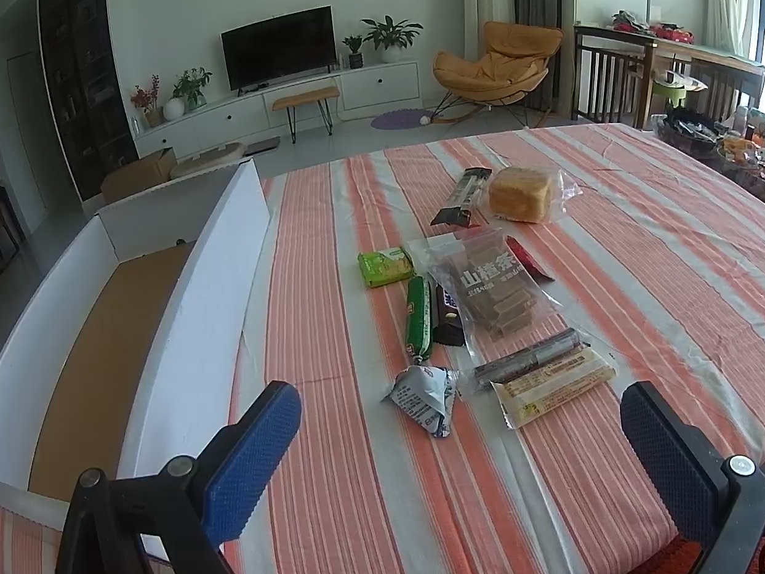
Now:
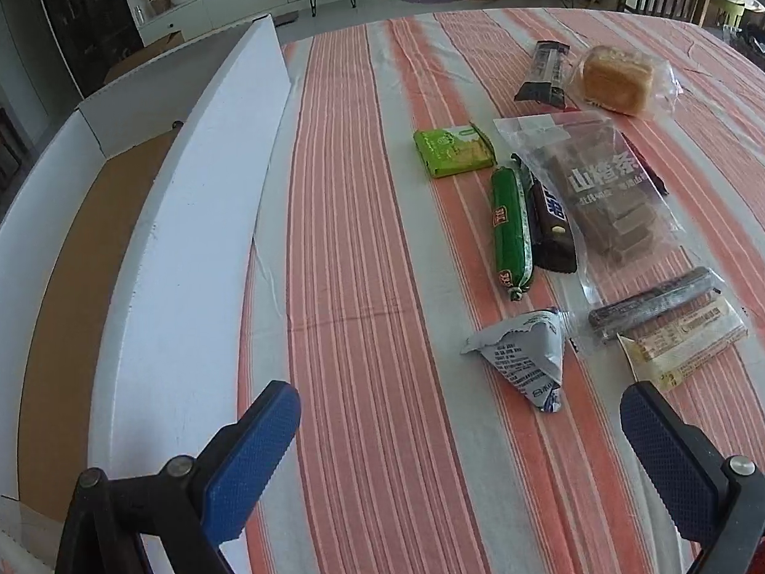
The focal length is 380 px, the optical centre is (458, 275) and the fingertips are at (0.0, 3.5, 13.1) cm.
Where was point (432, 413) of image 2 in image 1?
[359, 440]
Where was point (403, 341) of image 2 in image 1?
[342, 395]
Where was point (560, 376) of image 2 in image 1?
[444, 410]
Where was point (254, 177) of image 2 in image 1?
[243, 289]
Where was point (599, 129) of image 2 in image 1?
[489, 239]
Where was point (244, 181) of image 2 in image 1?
[236, 290]
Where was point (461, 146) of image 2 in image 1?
[390, 263]
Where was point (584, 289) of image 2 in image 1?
[470, 354]
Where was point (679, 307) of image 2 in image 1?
[546, 359]
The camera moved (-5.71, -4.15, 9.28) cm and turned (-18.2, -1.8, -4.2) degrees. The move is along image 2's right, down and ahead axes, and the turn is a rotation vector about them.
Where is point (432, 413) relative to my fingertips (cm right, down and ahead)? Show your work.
In image 1: (359, 440)
Lens distortion: too large to triangulate
Depth ≈ 18.7 cm
Right of the camera ≈ -1.3 cm
Down from the camera ≈ 7.2 cm
From the fingertips = (right, down, depth) - fingertips = (-1.3, 7.2, 18.7) - (0.0, 3.5, 13.1) = (-1.3, 3.7, 5.6) cm
Would closing now pinch that exact spot? no
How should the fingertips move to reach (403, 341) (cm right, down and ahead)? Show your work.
In image 1: (342, 395)
Lens distortion: too large to triangulate
Depth ≈ 20.9 cm
Right of the camera = (x - centre x) × depth / focal length = (403 - 458) × 20.9 / 380 = -3.0 cm
Down from the camera = (y - centre y) × depth / focal length = (341 - 275) × 20.9 / 380 = 3.6 cm
From the fingertips = (right, down, depth) - fingertips = (-3.0, 3.6, 20.9) - (0.0, 3.5, 13.1) = (-3.0, 0.1, 7.8) cm
Would closing now pinch that exact spot? no
